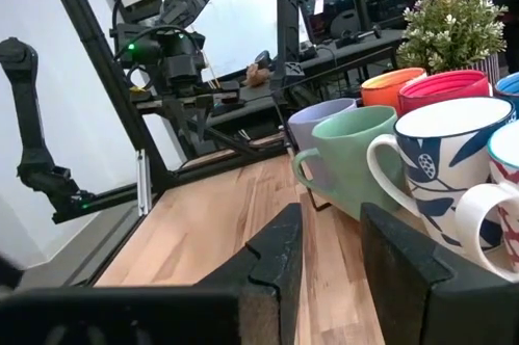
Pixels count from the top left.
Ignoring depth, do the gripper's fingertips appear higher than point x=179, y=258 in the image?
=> yes
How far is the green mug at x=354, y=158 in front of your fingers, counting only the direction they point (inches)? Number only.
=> 8.0
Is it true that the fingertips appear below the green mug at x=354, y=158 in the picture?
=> yes
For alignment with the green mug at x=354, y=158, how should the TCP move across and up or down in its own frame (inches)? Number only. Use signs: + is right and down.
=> (1.5, 2.2)
